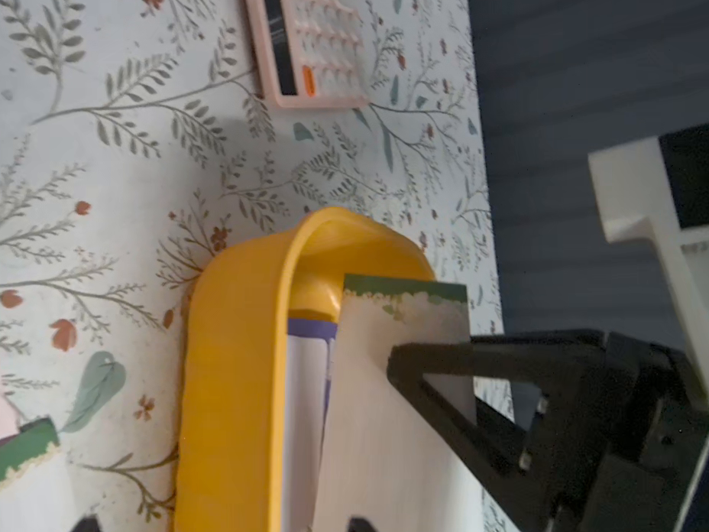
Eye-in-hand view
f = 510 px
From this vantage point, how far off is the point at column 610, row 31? 0.681 m.
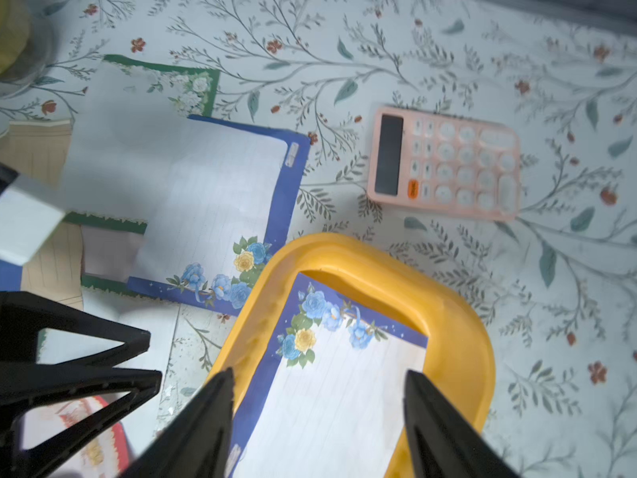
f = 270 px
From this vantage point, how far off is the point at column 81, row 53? 0.289 m.
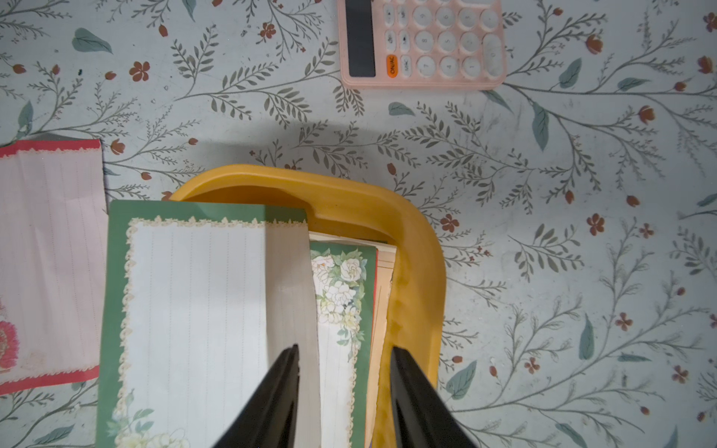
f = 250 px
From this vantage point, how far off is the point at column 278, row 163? 0.209 m.
